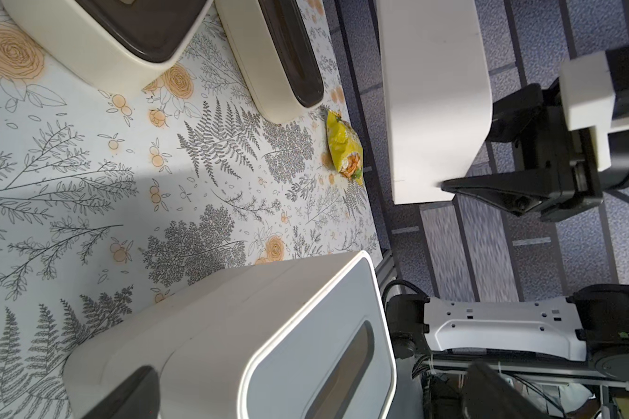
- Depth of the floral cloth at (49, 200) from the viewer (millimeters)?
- 238 mm from the camera.
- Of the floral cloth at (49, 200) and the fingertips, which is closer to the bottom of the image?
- The fingertips are closer to the bottom edge than the floral cloth at (49, 200).
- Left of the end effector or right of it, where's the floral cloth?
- Left, no doubt.
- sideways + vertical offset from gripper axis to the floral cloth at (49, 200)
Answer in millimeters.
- It's 196 mm to the left and 20 mm down in the gripper's frame.
